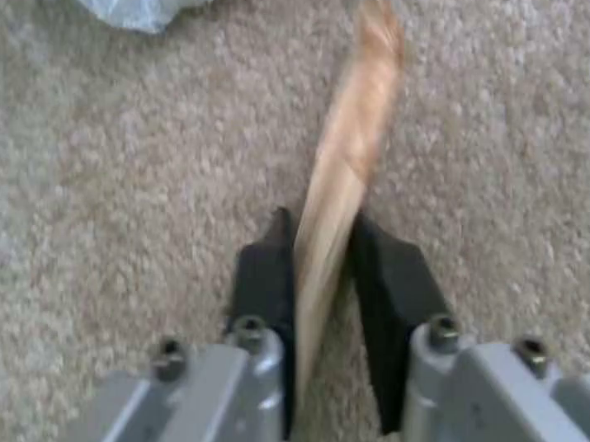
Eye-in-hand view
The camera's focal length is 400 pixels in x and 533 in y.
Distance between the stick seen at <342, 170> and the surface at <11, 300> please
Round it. Close to 4 in.
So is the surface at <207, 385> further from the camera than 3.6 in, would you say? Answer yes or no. no
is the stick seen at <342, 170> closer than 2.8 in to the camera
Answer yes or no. no
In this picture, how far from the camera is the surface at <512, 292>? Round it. 5 in from the camera.
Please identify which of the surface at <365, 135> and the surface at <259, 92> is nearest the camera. Going with the surface at <365, 135>.
